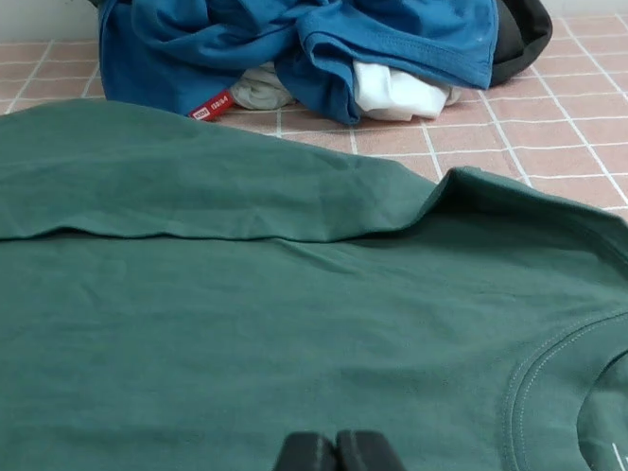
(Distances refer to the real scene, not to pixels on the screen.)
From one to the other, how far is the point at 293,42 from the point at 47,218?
0.670 feet

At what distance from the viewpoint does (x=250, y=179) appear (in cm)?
47.5

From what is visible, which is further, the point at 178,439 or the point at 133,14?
the point at 133,14

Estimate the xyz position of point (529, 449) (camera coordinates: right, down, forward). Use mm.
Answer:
(80, 80, 317)

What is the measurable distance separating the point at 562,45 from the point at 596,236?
32.4cm

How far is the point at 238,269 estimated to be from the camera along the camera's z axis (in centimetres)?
43.1

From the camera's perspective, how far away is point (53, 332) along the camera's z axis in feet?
1.28

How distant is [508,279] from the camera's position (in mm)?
418

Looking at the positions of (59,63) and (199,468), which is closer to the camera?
(199,468)

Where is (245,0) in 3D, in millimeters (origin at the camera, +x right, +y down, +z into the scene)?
(-43, -148, 548)

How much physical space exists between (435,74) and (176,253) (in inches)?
9.44

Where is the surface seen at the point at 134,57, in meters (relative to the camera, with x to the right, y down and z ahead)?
(-0.118, -0.117, 0.568)

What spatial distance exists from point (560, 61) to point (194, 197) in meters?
0.34

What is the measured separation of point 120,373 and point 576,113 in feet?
1.21

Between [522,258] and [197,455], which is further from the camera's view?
[522,258]

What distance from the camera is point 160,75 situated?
22.32 inches

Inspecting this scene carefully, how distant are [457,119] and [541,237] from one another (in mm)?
168

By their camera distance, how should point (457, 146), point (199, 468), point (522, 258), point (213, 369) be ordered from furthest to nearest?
point (457, 146) > point (522, 258) > point (213, 369) > point (199, 468)

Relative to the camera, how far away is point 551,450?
0.32m

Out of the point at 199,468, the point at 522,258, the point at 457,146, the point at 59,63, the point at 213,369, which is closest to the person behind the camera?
the point at 199,468

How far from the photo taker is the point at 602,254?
42.3 cm

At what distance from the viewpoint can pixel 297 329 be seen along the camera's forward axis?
15.25 inches

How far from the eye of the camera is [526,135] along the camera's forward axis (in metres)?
0.56
